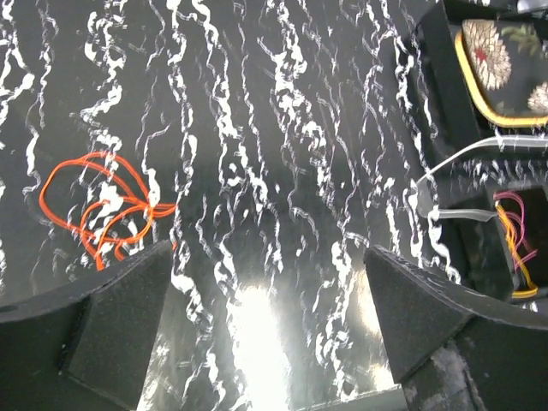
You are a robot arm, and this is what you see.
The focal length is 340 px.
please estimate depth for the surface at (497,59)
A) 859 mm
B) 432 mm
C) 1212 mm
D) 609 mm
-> D)
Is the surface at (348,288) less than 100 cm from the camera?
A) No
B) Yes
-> B)
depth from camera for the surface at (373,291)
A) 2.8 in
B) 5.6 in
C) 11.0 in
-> B)
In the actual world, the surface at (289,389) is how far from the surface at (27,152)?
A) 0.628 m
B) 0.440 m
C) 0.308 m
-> B)
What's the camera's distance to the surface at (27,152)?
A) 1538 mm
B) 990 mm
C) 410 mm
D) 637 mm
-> C)
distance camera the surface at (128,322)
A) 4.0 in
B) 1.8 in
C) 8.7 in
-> A)
